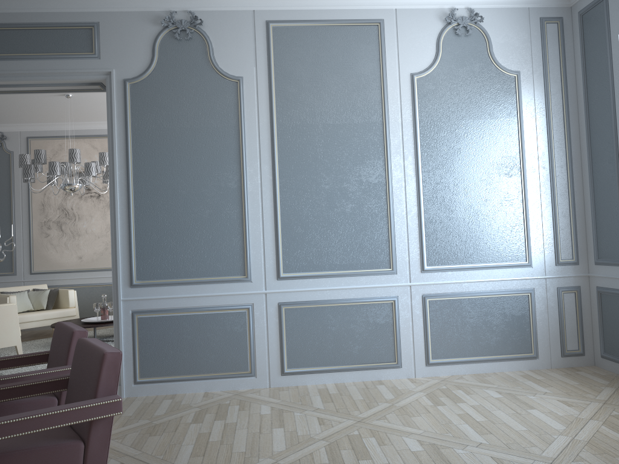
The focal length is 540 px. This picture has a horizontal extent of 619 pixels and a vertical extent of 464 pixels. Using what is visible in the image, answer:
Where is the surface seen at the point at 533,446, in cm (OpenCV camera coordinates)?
(104, 104, 248)

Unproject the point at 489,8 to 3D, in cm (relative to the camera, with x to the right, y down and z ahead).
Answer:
(133, -158, 395)

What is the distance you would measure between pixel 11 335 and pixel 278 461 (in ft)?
11.8

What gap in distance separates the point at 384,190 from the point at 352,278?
670 mm

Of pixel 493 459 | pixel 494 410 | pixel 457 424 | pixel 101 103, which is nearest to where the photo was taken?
pixel 493 459

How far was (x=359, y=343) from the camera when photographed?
377 cm

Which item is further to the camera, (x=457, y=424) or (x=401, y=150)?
(x=401, y=150)

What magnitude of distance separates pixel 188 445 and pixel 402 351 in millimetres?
1688

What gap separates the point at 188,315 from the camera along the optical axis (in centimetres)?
369

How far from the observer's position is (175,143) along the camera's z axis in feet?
12.2

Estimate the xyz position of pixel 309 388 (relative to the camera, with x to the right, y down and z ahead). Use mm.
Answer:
(-2, 1130, 3655)

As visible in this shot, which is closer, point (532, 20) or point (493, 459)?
point (493, 459)

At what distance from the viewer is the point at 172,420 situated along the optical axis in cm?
310

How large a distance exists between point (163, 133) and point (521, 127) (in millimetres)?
2573

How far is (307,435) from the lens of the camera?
2749mm

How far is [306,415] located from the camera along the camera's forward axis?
3.08 meters

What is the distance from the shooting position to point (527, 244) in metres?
3.89

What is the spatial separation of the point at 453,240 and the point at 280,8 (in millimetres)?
2074

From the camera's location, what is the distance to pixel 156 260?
3684 mm

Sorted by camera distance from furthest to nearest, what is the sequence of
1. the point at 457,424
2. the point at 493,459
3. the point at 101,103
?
the point at 101,103 → the point at 457,424 → the point at 493,459

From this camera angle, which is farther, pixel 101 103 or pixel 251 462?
pixel 101 103

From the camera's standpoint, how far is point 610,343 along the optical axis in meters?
3.71

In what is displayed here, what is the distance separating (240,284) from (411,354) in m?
1.30
